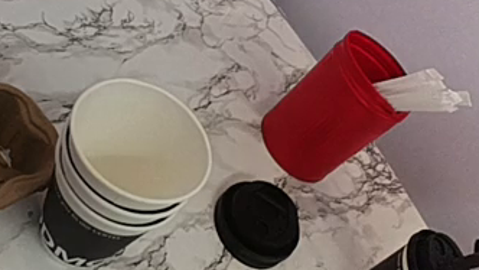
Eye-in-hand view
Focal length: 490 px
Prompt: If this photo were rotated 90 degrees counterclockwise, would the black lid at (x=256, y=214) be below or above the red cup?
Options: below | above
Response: below

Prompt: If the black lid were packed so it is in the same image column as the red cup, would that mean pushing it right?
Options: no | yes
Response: yes

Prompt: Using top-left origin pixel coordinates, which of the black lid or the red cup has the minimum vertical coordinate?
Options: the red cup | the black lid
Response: the red cup

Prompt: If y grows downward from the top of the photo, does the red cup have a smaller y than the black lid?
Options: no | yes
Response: yes

